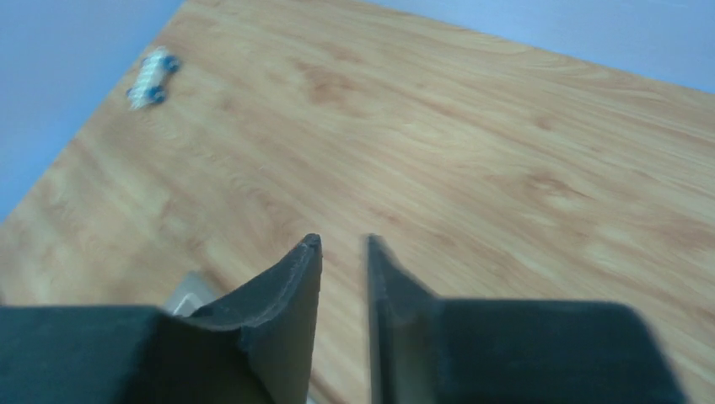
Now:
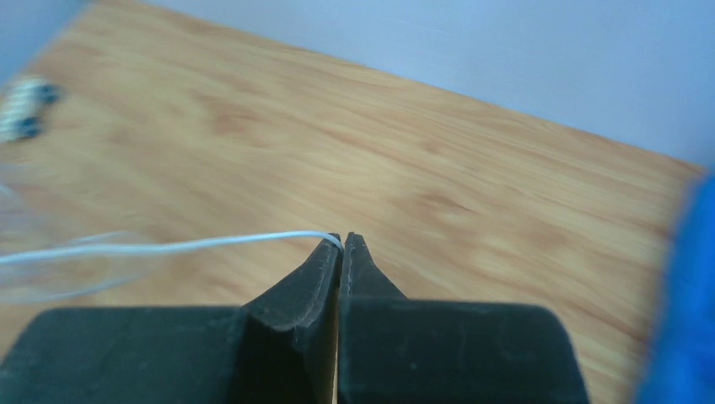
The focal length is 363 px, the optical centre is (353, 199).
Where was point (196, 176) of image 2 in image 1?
[294, 144]
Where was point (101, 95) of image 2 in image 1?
[213, 64]
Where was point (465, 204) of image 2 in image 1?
[578, 189]
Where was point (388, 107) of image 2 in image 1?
[495, 76]
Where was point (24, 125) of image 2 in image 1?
[152, 93]
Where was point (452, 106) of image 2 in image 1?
[572, 75]
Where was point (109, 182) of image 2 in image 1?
[219, 146]
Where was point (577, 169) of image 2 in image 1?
out of view
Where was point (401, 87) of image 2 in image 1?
[512, 54]
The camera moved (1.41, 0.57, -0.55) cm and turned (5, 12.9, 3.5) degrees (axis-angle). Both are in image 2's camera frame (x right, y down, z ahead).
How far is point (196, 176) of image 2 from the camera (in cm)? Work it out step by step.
Match in image 1: (294, 144)
Lens distortion: small
Without the rotation = (294, 144) rotated by (-5, -12.9, -3.5) degrees = (204, 180)
Disparity in x = 204 - 196 = 8 px, too small to triangulate
Depth ≈ 46.9 cm
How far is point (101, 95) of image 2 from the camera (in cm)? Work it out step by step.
Match in image 1: (213, 64)
Lens distortion: small
Without the rotation = (213, 64) rotated by (-5, -12.9, -3.5) degrees = (106, 97)
Disparity in x = 106 - 101 = 5 px, too small to triangulate
Depth ≈ 56.4 cm
